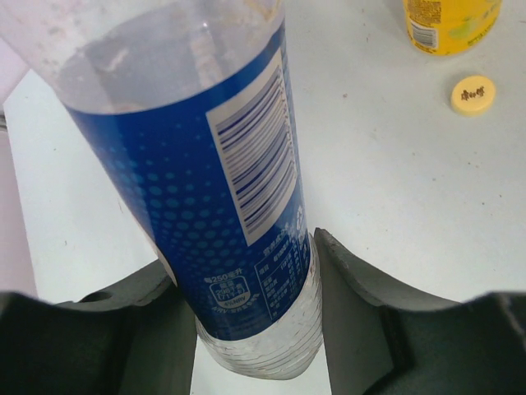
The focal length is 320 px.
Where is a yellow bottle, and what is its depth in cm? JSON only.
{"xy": [442, 26], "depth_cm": 23.3}
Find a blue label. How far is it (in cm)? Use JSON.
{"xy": [203, 168], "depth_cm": 6.3}
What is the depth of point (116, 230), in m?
0.456
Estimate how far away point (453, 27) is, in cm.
23.3
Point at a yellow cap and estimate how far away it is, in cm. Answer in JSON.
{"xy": [473, 94], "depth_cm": 25.5}
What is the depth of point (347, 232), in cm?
29.9
